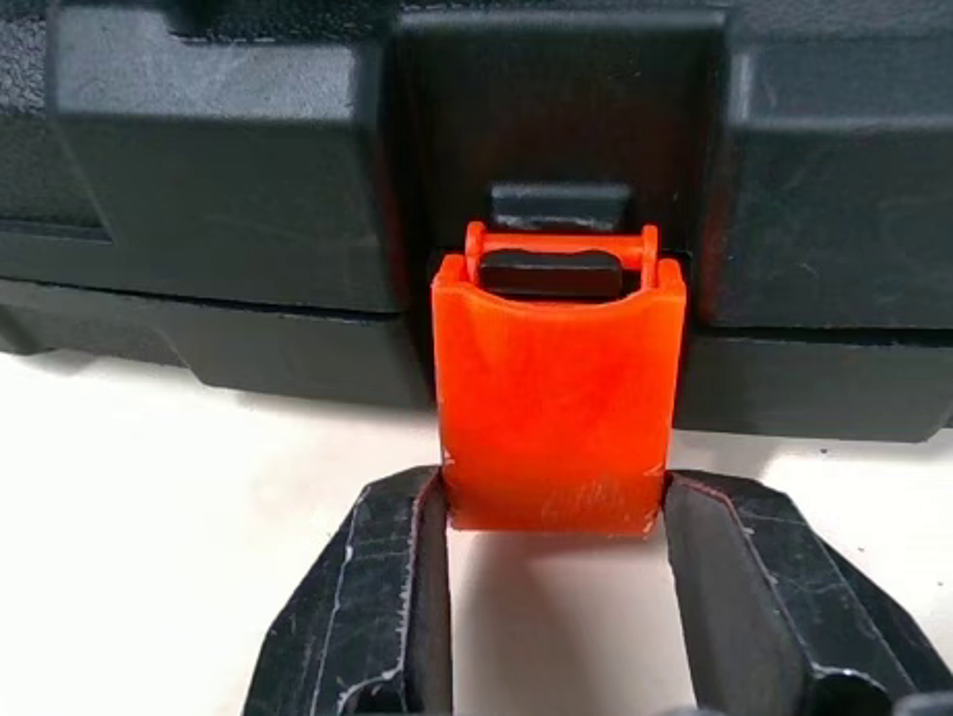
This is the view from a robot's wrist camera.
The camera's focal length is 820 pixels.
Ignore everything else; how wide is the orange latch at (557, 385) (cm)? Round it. A grasp on the orange latch at (557, 385) requires a jaw opening of about 3 cm.
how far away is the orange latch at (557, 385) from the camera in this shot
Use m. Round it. The camera is separated from the orange latch at (557, 385) by 0.09 m.
